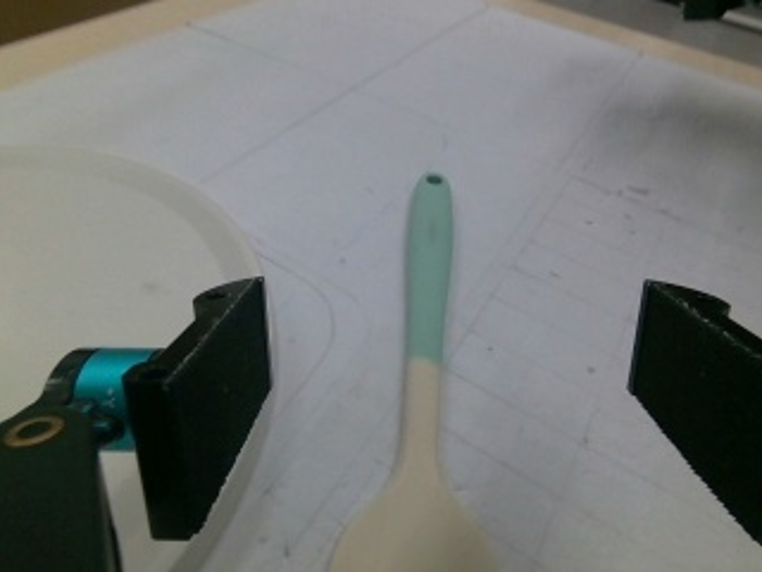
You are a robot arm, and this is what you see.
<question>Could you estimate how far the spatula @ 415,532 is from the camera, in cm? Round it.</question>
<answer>about 13 cm</answer>
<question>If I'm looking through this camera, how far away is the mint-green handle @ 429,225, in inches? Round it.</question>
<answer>about 8 in</answer>
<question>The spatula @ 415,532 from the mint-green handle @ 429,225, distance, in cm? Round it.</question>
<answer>about 12 cm</answer>
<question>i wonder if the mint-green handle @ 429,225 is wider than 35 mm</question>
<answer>no</answer>
